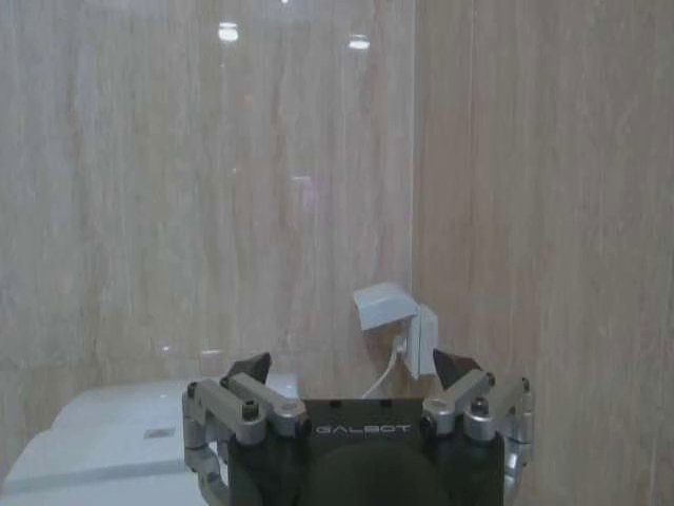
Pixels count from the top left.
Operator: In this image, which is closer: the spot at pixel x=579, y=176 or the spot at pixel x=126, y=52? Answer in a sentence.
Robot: The spot at pixel x=579, y=176 sits closer.
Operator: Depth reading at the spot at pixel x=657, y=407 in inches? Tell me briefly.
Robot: Roughly 10.4 inches.
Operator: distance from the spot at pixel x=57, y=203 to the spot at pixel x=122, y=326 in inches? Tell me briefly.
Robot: roughly 8.8 inches
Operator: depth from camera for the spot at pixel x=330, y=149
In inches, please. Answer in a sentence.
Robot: The camera is 29.8 inches from the spot at pixel x=330, y=149.
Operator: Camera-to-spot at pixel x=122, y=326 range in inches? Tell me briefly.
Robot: Estimated at 28.6 inches.
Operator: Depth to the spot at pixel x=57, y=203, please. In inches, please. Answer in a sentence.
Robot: The camera is 27.3 inches from the spot at pixel x=57, y=203.
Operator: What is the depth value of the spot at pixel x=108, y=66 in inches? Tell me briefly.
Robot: Roughly 27.0 inches.
